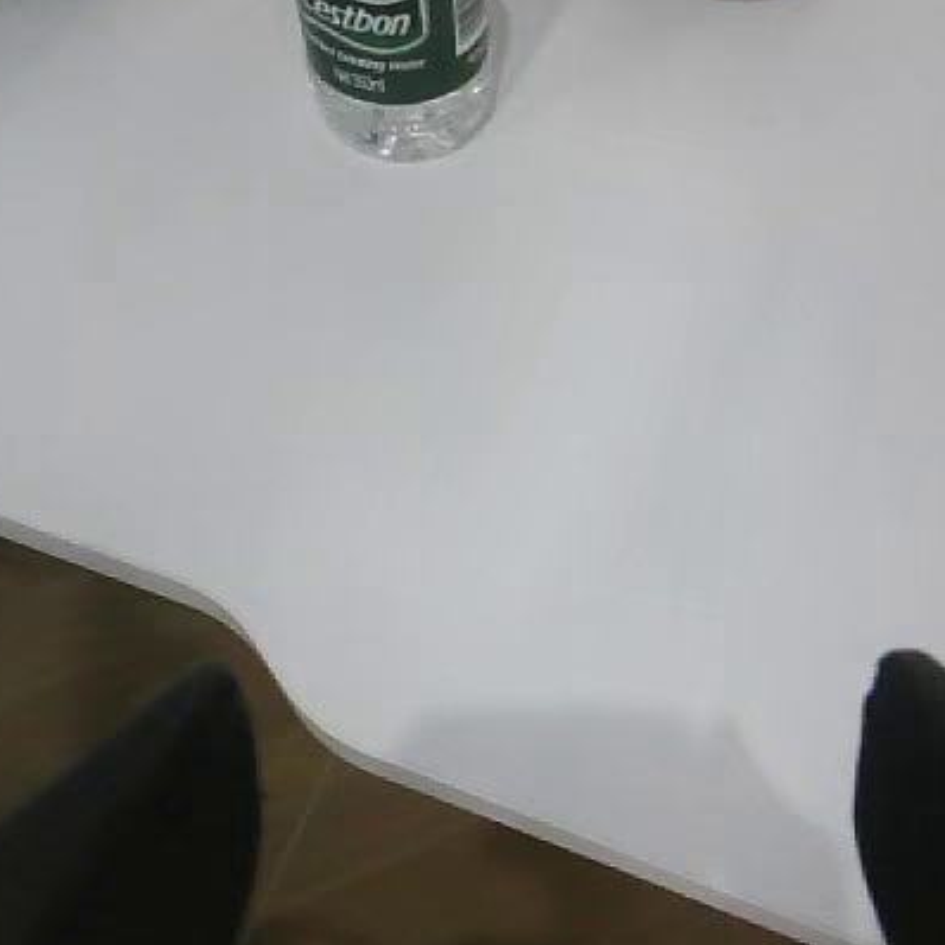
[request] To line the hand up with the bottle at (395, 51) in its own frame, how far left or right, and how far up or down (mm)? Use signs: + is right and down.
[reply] [-42, -54]
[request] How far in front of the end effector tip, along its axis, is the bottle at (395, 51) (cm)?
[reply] 24.6
